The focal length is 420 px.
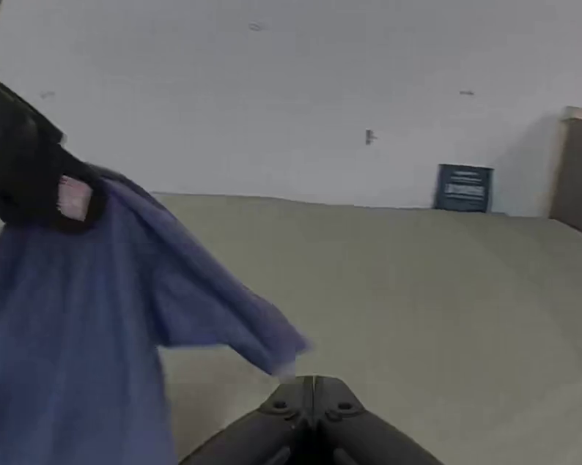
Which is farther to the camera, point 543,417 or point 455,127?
point 455,127

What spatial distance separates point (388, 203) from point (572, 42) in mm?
787

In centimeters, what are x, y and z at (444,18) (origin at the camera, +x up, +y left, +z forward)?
(59.3, -42.4, 100.4)

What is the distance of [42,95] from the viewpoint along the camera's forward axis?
43.84 inches

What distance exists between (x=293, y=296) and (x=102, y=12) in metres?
0.98

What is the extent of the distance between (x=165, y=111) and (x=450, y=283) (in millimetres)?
886

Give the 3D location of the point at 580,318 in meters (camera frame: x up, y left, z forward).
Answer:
(-0.154, -0.479, 0.580)

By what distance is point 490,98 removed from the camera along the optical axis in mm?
1083

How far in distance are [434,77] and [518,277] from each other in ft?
2.06

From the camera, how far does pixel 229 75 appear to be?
1087mm

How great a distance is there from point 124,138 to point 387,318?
936 millimetres

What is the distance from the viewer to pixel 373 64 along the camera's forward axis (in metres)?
1.06

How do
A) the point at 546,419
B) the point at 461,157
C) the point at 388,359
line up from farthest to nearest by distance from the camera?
the point at 461,157
the point at 388,359
the point at 546,419

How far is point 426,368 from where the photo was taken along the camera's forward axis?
507mm

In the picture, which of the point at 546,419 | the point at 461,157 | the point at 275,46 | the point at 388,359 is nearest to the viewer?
the point at 546,419

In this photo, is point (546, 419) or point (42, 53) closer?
point (546, 419)

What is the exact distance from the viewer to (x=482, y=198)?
3.934 feet

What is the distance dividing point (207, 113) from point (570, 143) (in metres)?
1.06

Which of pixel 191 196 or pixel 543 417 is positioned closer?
pixel 543 417

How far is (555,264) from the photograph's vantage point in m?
0.77

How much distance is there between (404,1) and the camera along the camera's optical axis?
99.1cm

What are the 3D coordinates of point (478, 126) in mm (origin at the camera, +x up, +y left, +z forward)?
(308, -550, 1116)

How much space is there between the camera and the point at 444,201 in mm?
1205
